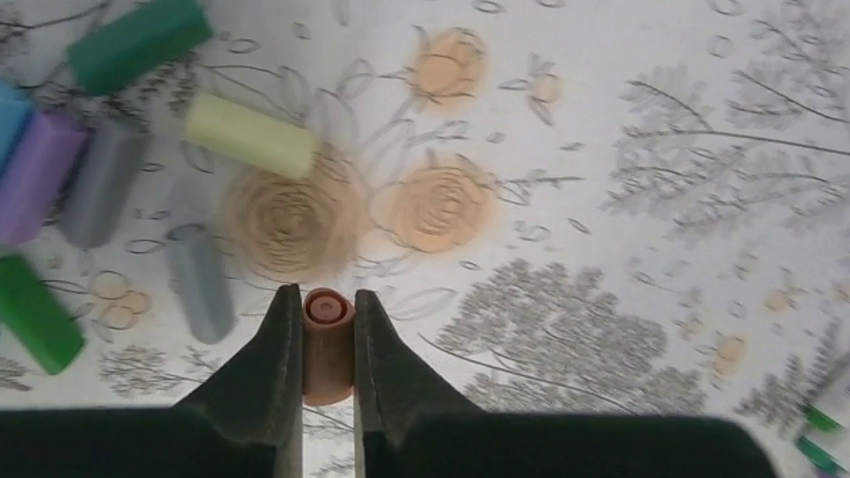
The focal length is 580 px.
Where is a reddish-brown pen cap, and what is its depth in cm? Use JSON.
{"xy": [326, 316], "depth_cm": 12.7}
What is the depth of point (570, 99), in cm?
16.1
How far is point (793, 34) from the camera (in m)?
0.17
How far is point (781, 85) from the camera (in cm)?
17.6
